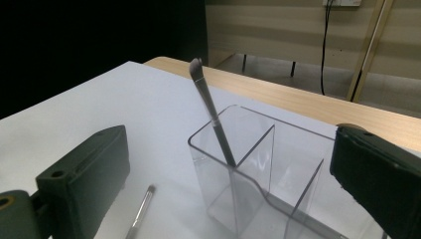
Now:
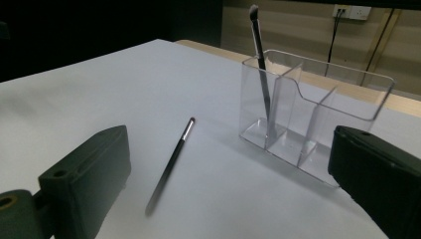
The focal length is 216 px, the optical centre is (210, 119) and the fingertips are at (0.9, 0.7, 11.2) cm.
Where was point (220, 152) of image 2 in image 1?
out of view
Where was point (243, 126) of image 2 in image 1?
[210, 200]
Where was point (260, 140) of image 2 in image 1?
[231, 222]
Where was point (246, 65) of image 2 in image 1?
[194, 146]
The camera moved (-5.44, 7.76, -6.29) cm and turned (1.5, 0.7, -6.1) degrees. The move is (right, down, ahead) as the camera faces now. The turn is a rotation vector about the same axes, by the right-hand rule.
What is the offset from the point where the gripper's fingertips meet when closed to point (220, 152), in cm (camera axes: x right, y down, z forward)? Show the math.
Match in image 1: out of view, so can't triangulate
Estimated depth ≈ 26.2 cm
Right of the camera = (x − centre x) × depth ÷ focal length = (220 − 210) × 26.2 ÷ 216 = 1.2 cm
Down from the camera = (y − centre y) × depth ÷ focal length = (152 − 119) × 26.2 ÷ 216 = 4.0 cm
From the fingertips = (right, down, depth) − fingertips = (1.2, 4.0, 26.2) − (0.9, 0.7, 11.2) = (0.3, 3.3, 15.0) cm
Is that point where the fingertips would close? no
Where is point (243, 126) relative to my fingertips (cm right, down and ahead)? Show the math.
Match in image 1: (210, 200)
Lens distortion: small
Corrected for the turn = (210, 200) rotated by (-1.5, -0.7, 6.1) degrees = (198, 206)
Parallax in y = 206 − 126 = 80 px
Pixels from centre = 206 − 119 = 87 px
Depth = (focal length × move down − pixels from centre × move ahead) ÷ parallax = (216 × 7.76 − 87 × (-6.29)) ÷ 80 = (1676.16 − (-547.23)) ÷ 80 = 2223.39 ÷ 80 = 27.8 cm
Right of the camera = (x − centre x) × depth ÷ focal length = (243 − 210) × 27.8 ÷ 216 = 4.2 cm
Down from the camera = (y − centre y) × depth ÷ focal length = (126 − 119) × 27.8 ÷ 216 = 0.9 cm
From the fingertips = (right, down, depth) − fingertips = (4.2, 0.9, 27.8) − (0.9, 0.7, 11.2) = (3.3, 0.2, 16.6) cm
Is that point where the fingertips would close? no
